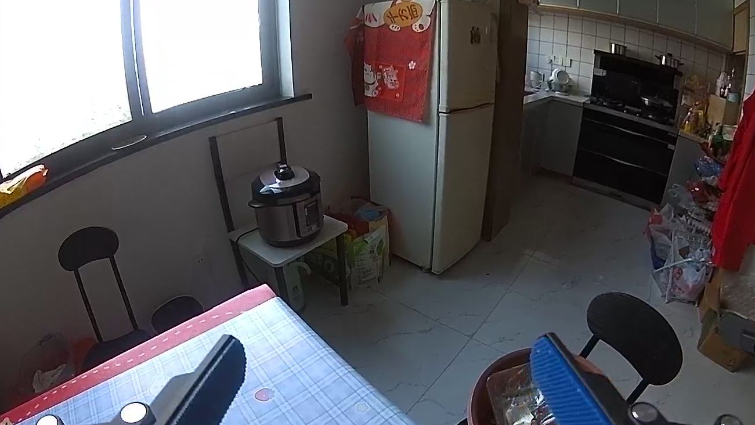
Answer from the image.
Looking at the picture, would you say the rice cooker is left or right of the fridge at (429, 169)?
Answer: left
if the fingers only open to 0.1 metres, is the rice cooker too wide for them? (yes/no)
Answer: yes
